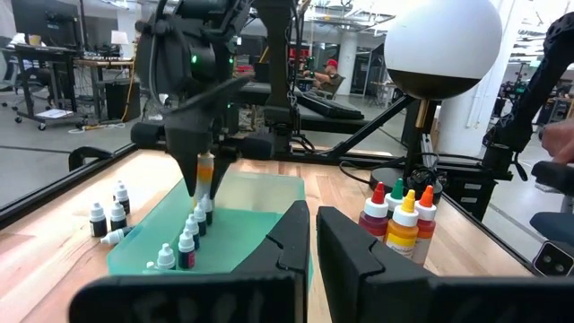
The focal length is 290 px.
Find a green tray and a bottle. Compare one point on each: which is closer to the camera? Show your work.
Green tray: at (256, 196), depth ≈ 59.0 cm
Bottle: at (401, 230), depth ≈ 35.7 cm
Comparison: 35.7 < 59.0
Closer: bottle
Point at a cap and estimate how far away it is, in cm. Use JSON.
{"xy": [166, 259], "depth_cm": 36.6}
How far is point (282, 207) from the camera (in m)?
0.595
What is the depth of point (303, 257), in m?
0.065
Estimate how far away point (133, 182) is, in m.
0.646
